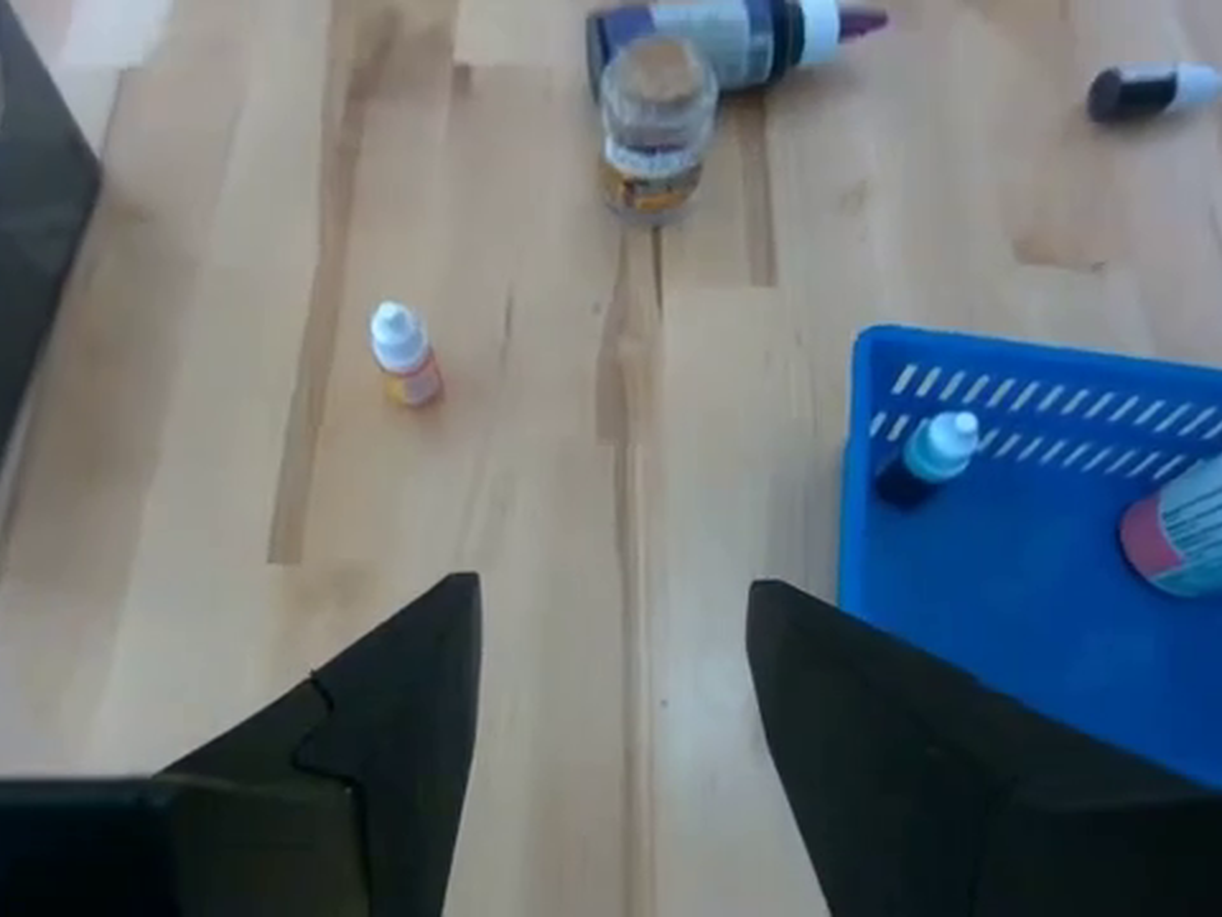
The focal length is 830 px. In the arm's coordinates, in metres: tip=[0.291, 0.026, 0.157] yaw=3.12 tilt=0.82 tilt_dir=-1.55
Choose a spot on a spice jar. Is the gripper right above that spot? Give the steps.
Spice jar: at (655, 75)
Going straight down, the gripper lands at: (600, 763)
Error right in the picture ≈ 0.024 m
Error up in the picture ≈ 0.205 m
Picture right, in the arm's axes = (cos(yaw), sin(yaw)) = (cos(3.12), sin(3.12)) = (-1.000, 0.022)
Picture up, in the arm's axes = (-sin(yaw), cos(yaw)) = (-0.022, -1.000)
Move = error right × picture right + error up × picture up = 0.024 × (-1.000, 0.022) + 0.205 × (-0.022, -1.000) = (-0.029, -0.204) m
Target = tip + move = (0.291, 0.026) + (-0.029, -0.204) = (0.262, -0.178) m
Distance to move = √((-0.029)² + (-0.204)²) = 0.206 m
Lined up (within 0.02 m)? 0.206 ≥ 0.02, so no
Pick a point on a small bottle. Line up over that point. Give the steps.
Small bottle: at (933, 459)
Going straight down, the gripper lands at: (600, 763)
Error right in the picture ≈ 0.096 m
Error up in the picture ≈ 0.075 m
Picture right, in the arm's axes = (cos(yaw), sin(yaw)) = (cos(3.12), sin(3.12)) = (-1.000, 0.022)
Picture up, in the arm's axes = (-sin(yaw), cos(yaw)) = (-0.022, -1.000)
Move = error right × picture right + error up × picture up = 0.096 × (-1.000, 0.022) + 0.075 × (-0.022, -1.000) = (-0.098, -0.073) m
Target = tip + move = (0.291, 0.026) + (-0.098, -0.073) = (0.193, -0.047) m
Distance to move = √((-0.098)² + (-0.073)²) = 0.122 m
Already lined up (within 0.02 m)? 0.122 ≥ 0.02, so no
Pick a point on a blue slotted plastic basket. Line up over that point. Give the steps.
Blue slotted plastic basket: at (1192, 678)
Going straight down, the gripper lands at: (600, 763)
Error right in the picture ≈ 0.182 m
Error up in the picture ≈ 0.023 m
Picture right, in the arm's axes = (cos(yaw), sin(yaw)) = (cos(3.12), sin(3.12)) = (-1.000, 0.022)
Picture up, in the arm's axes = (-sin(yaw), cos(yaw)) = (-0.022, -1.000)
Move = error right × picture right + error up × picture up = 0.182 × (-1.000, 0.022) + 0.023 × (-0.022, -1.000) = (-0.183, -0.019) m
Target = tip + move = (0.291, 0.026) + (-0.183, -0.019) = (0.108, 0.007) m
Distance to move = √((-0.183)² + (-0.019)²) = 0.184 m
Already lined up (within 0.02 m)? 0.184 ≥ 0.02, so no
